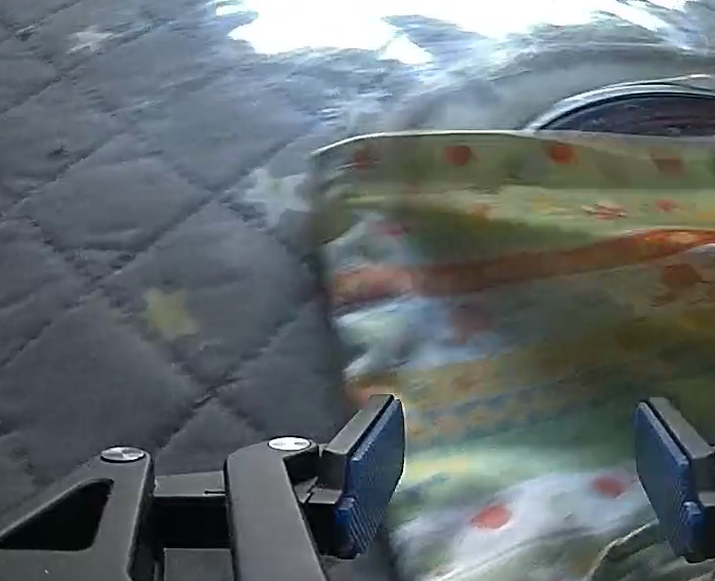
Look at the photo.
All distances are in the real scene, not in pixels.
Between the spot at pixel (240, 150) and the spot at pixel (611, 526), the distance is 18 centimetres.
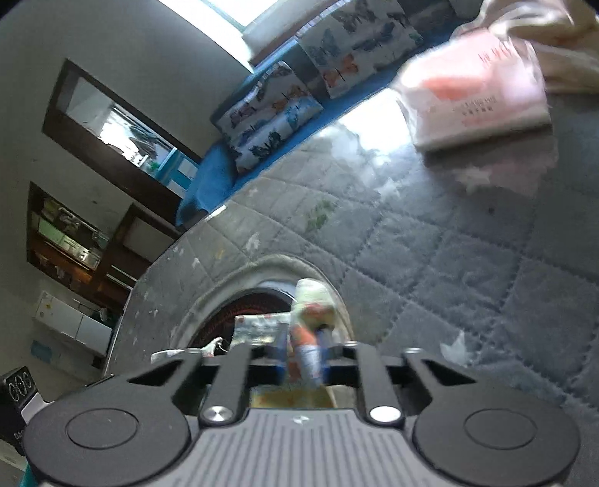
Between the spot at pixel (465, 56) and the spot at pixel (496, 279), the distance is 16 centimetres.
